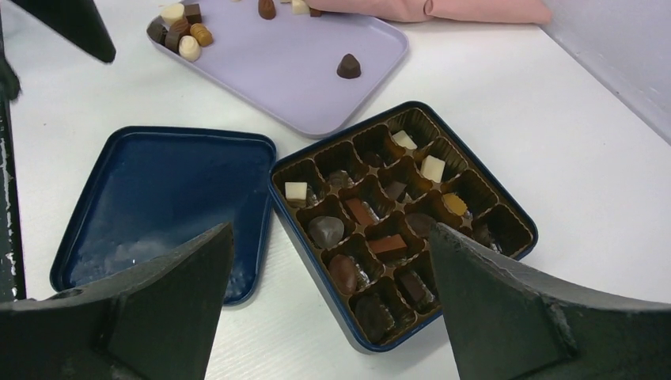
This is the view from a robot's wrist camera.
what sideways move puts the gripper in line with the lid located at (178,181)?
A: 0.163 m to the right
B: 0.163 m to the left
B
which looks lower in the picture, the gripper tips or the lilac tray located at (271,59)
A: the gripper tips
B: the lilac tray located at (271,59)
A
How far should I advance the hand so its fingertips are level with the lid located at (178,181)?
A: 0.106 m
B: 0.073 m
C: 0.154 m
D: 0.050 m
C
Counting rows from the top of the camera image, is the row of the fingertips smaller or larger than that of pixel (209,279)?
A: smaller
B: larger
A
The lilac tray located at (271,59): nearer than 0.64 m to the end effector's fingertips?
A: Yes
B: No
A
